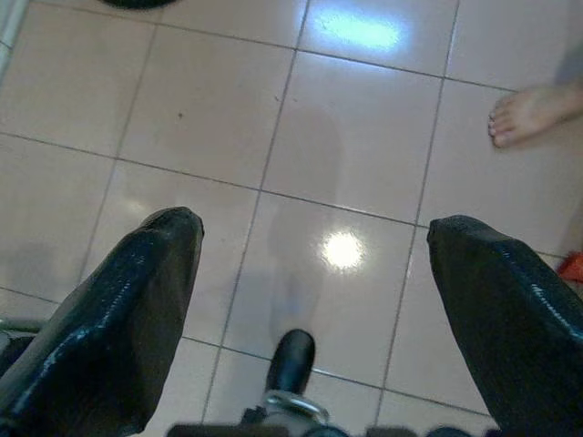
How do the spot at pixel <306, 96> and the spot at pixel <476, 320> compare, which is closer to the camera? spot at pixel <476, 320>
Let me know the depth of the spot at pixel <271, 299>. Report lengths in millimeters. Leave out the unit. 655
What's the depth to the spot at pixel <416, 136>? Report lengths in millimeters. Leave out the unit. 676
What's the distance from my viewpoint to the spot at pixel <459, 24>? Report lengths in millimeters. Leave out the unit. 692
